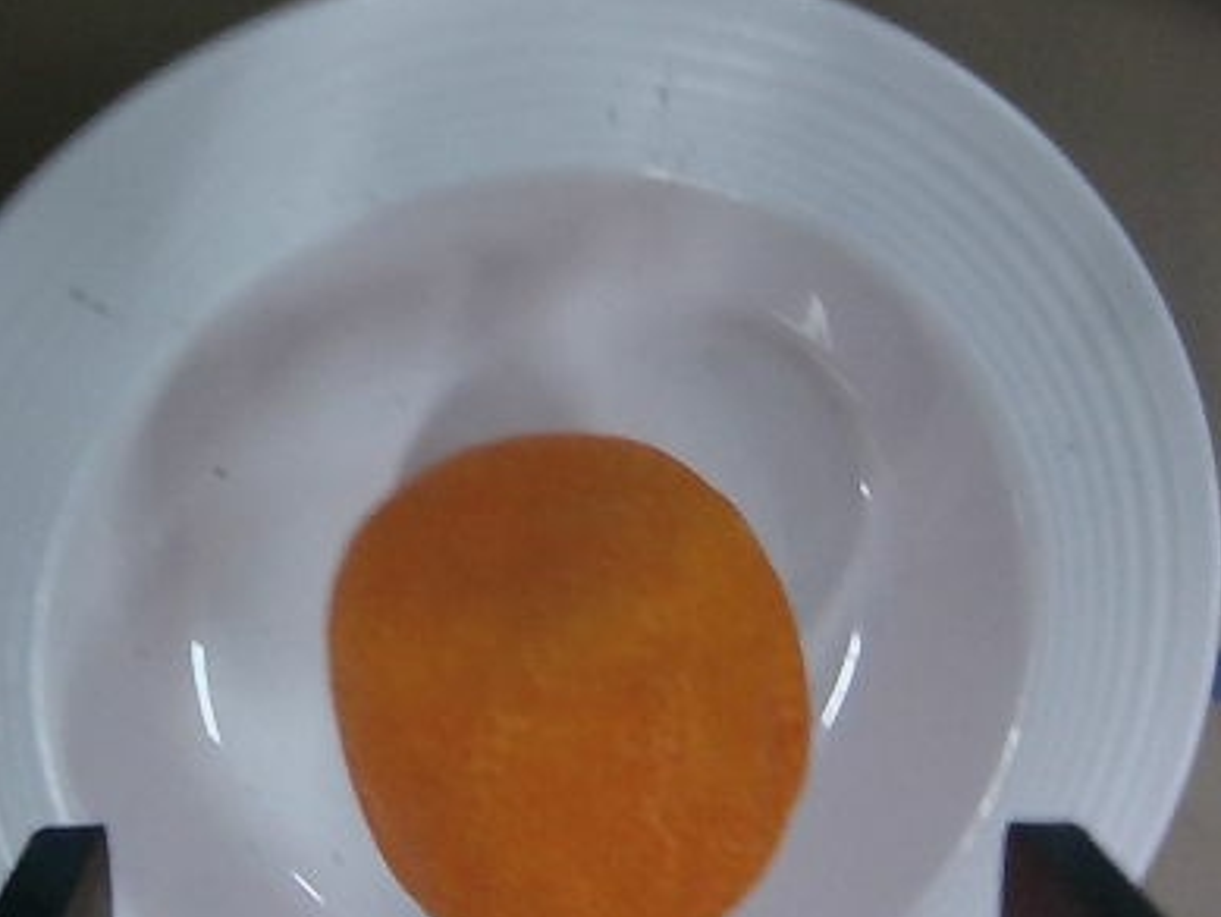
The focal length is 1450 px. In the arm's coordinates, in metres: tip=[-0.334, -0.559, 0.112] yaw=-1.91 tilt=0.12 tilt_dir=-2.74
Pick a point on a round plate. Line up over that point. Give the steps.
Round plate: pixel (666, 199)
Spot straight below the gripper: (455, 565)
Error right in the picture ≈ 0.032 m
Error up in the picture ≈ 0.066 m
Picture right, in the arm's axes = (cos(yaw), sin(yaw)) = (cos(-1.91), sin(-1.91)) = (-0.333, -0.943)
Picture up, in the arm's axes = (-sin(yaw), cos(yaw)) = (0.943, -0.333)
Move = error right × picture right + error up × picture up = 0.032 × (-0.333, -0.943) + 0.066 × (0.943, -0.333) = (0.052, -0.052) m
New position = tip + move = (-0.334, -0.559) + (0.052, -0.052) = (-0.282, -0.611) m
Distance to move = √(0.052² + (-0.052)²) = 0.074 m
Lined up before moving (within 0.02 m)? 0.074 ≥ 0.02, so no
